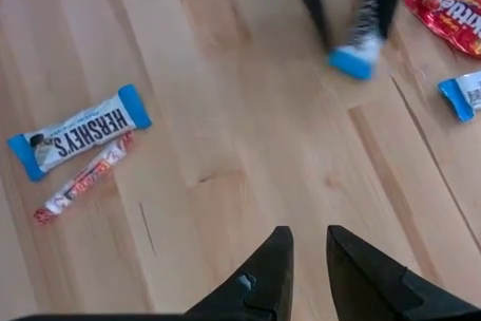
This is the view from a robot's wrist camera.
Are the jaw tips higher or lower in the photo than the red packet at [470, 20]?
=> lower
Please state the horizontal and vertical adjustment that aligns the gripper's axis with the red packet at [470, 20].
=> right 13.5 cm / up 8.3 cm
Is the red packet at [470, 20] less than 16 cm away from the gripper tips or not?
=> no
